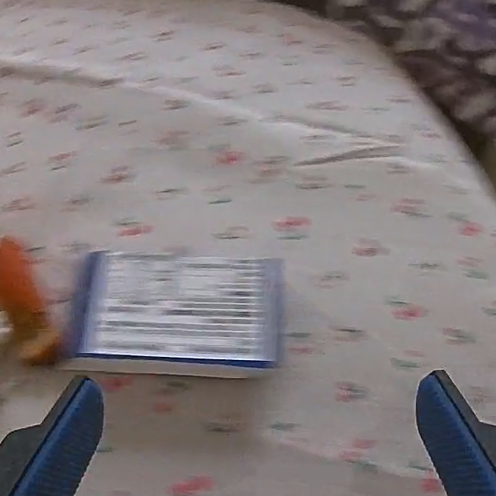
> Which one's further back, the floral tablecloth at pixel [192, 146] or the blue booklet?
The floral tablecloth
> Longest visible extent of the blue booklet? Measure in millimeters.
100 millimeters
